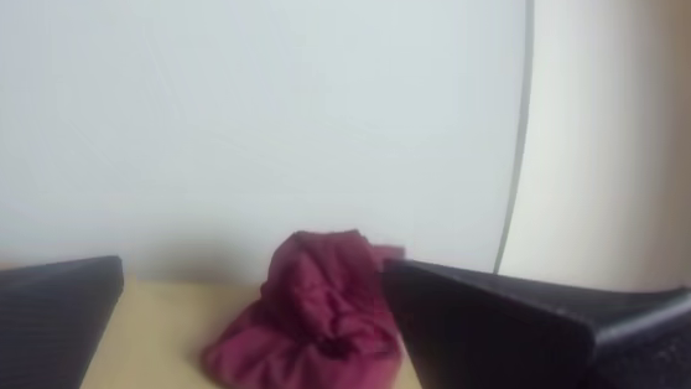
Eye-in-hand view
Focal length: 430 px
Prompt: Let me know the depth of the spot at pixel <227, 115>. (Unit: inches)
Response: 24.1

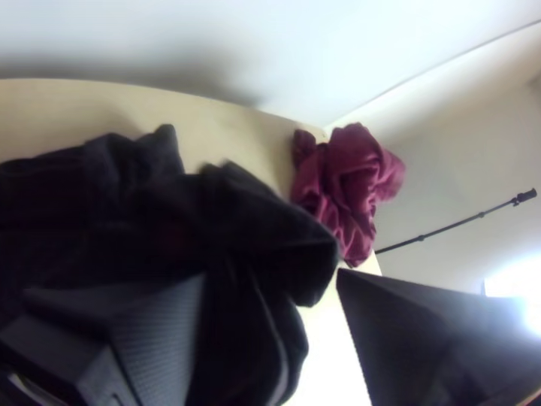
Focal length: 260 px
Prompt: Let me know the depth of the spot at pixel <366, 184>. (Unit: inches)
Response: 14.0

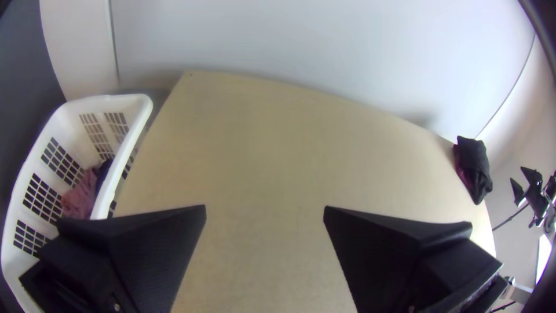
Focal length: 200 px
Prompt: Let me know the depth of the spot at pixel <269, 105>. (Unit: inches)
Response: 17.5

